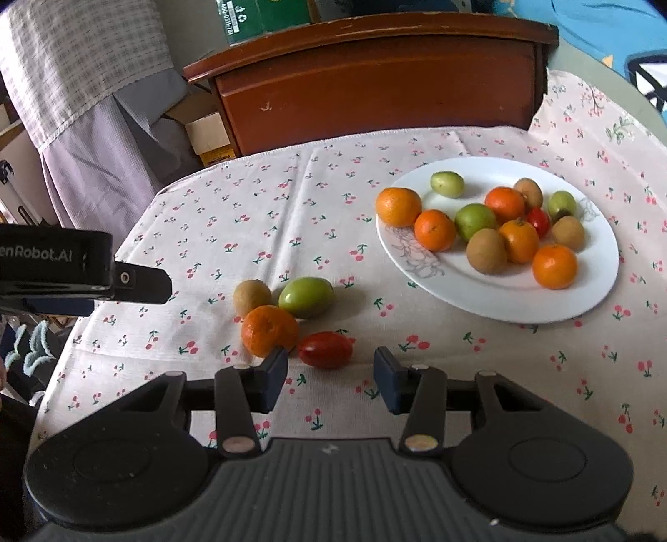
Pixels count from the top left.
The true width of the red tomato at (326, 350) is 22mm.
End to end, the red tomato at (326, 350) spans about 31mm.
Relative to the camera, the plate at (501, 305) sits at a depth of 163mm.
